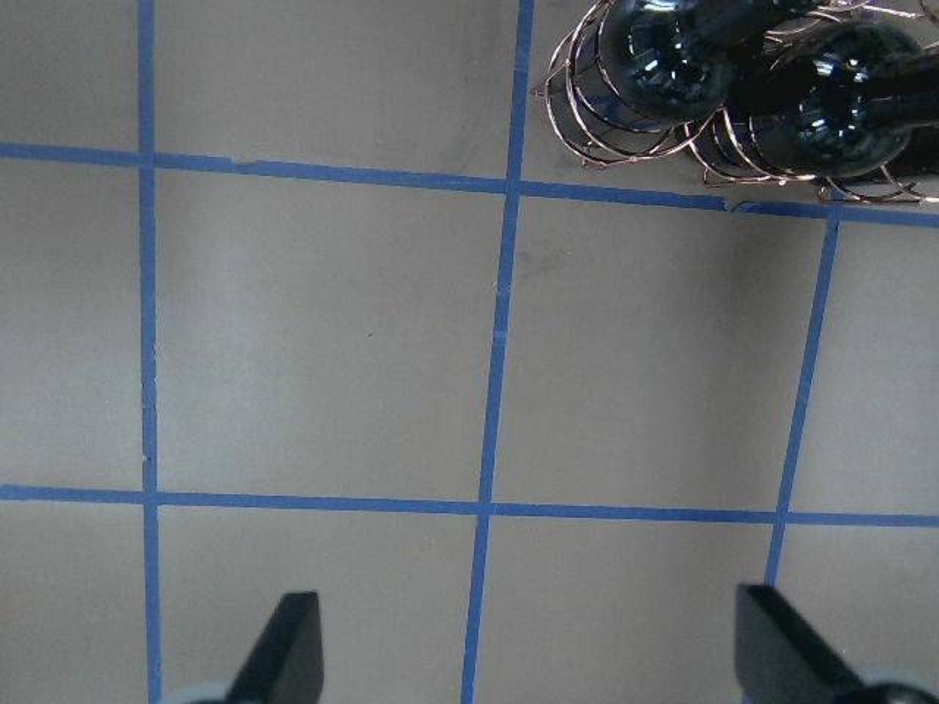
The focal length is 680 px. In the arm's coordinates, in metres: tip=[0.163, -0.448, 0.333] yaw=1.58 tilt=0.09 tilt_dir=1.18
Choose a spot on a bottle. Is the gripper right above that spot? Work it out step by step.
Bottle: pixel (832, 109)
Where the gripper would land: (450, 364)
Error right in the picture ≈ 0.171 m
Error up in the picture ≈ 0.141 m
Picture right, in the arm's axes = (cos(yaw), sin(yaw)) = (cos(1.58), sin(1.58)) = (-0.009, 1.000)
Picture up, in the arm's axes = (-sin(yaw), cos(yaw)) = (-1.000, -0.009)
Move = error right · picture right + error up · picture up = 0.171 · (-0.009, 1.000) + 0.141 · (-1.000, -0.009) = (-0.143, 0.170) m
Target = tip + move = (0.163, -0.448) + (-0.143, 0.170) = (0.020, -0.278) m
Length of the move = √((-0.143)² + 0.170²) = 0.222 m
Lined up (within 0.02 m)? 0.222 ≥ 0.02, so no
